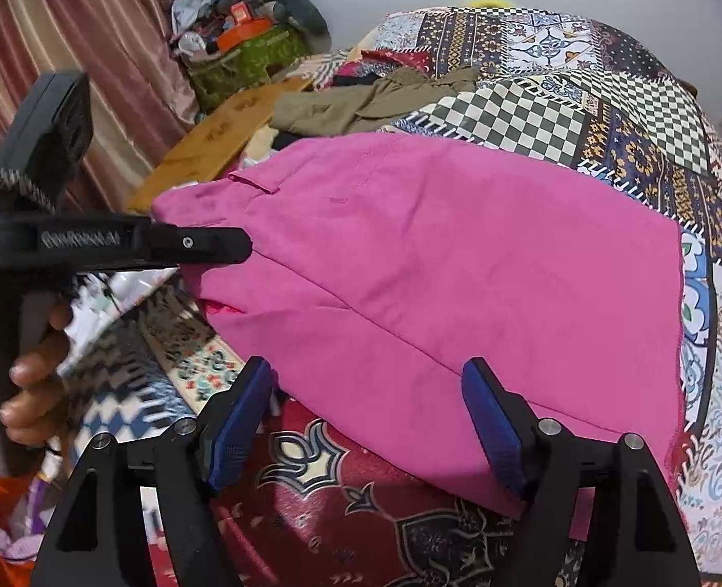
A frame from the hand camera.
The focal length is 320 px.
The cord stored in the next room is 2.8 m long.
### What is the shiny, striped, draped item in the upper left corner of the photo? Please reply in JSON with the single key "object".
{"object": "curtain"}

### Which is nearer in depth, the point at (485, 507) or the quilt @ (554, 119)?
The point at (485, 507)

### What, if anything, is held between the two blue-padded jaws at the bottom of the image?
Nothing; the jaws are open.

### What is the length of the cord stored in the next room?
The cord stored in the next room is 2.8 m long.

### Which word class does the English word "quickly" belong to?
Adverb

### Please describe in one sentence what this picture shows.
A pink garment is spread over a patterned patchwork cover, with a gripper's open jaws in the foreground and another hand-held gripper at the left.

